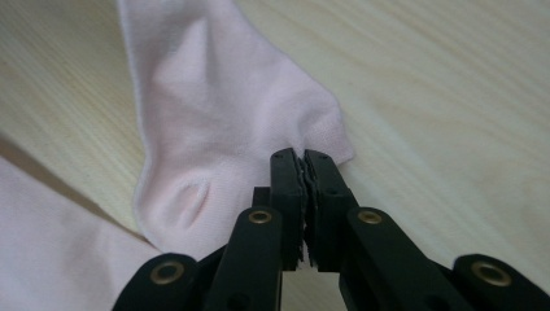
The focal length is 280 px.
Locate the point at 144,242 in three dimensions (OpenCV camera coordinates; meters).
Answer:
(-0.049, 0.033, 0.106)

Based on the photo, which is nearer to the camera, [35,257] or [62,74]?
[35,257]

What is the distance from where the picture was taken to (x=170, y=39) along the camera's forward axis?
11.9cm

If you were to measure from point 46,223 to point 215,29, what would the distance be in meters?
0.107

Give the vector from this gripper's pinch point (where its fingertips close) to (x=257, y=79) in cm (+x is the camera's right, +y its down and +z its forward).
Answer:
(-1.6, -3.9, 0.9)

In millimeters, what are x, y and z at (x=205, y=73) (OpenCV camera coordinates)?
(-28, -33, 113)

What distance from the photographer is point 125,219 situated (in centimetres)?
12.0

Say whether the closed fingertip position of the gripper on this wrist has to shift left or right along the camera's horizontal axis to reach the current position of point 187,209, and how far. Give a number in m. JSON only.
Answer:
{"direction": "left", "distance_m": 0.039}

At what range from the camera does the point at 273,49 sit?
12.6 centimetres

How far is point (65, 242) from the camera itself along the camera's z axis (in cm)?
11.1

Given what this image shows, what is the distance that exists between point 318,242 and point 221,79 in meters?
0.077

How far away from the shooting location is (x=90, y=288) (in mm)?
108

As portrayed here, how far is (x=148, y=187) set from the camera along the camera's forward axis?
0.332ft

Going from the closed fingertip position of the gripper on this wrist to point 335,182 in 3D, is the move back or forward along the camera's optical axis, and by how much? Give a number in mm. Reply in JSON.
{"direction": "back", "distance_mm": 32}

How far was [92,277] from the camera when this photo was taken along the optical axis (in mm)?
109

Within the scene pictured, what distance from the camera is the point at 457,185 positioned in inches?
5.02

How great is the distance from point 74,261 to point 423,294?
0.122 m

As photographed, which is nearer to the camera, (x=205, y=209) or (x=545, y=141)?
(x=205, y=209)

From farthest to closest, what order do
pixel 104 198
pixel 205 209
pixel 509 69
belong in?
1. pixel 509 69
2. pixel 104 198
3. pixel 205 209

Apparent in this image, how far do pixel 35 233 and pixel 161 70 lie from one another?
0.268ft

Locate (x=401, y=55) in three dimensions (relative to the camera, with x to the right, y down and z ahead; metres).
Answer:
(0.066, -0.052, 0.145)

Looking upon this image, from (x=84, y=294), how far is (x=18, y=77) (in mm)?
111

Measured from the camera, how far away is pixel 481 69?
14.4 centimetres

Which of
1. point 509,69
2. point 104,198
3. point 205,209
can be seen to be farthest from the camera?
point 509,69

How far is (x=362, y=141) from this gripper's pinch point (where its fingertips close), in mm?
40

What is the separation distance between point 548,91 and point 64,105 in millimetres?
239

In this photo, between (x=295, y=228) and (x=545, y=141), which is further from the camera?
(x=545, y=141)
